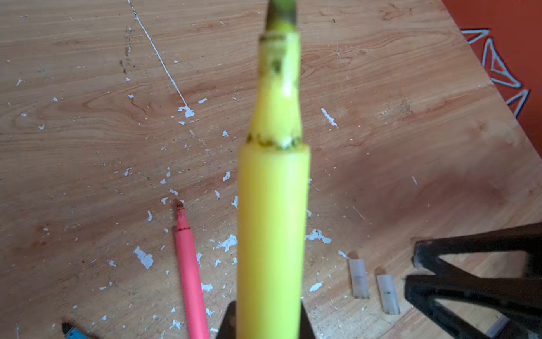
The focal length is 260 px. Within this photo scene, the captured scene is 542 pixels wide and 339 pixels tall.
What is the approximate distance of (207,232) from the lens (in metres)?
0.246

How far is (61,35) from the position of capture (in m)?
0.252

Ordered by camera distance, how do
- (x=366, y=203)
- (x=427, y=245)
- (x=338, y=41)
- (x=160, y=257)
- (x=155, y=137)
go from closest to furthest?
(x=427, y=245)
(x=160, y=257)
(x=155, y=137)
(x=366, y=203)
(x=338, y=41)

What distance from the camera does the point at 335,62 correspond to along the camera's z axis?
37.2 cm

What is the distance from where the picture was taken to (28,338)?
0.598 feet

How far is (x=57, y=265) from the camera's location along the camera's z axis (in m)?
0.200

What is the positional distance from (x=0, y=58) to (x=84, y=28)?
0.077 metres

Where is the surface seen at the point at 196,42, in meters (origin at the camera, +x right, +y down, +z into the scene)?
(-0.089, -0.141, 0.304)

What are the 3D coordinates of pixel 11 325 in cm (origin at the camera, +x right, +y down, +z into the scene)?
(-18.7, 10.5, 18.1)

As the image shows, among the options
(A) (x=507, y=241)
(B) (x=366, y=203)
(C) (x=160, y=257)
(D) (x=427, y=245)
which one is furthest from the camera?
(B) (x=366, y=203)

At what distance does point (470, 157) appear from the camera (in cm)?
40.8

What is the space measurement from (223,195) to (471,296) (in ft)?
0.649

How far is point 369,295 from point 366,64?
0.293 metres

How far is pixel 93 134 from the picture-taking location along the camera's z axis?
0.775 ft

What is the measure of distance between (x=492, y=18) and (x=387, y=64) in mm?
315

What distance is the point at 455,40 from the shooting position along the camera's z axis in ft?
1.623

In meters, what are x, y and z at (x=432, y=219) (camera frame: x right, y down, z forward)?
(0.206, 0.060, 0.345)

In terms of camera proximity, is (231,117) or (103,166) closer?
(103,166)

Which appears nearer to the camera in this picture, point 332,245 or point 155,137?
point 155,137

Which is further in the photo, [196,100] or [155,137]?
[196,100]

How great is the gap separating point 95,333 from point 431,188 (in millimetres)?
399

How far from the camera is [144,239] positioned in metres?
0.226

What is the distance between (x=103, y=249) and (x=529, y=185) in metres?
0.593
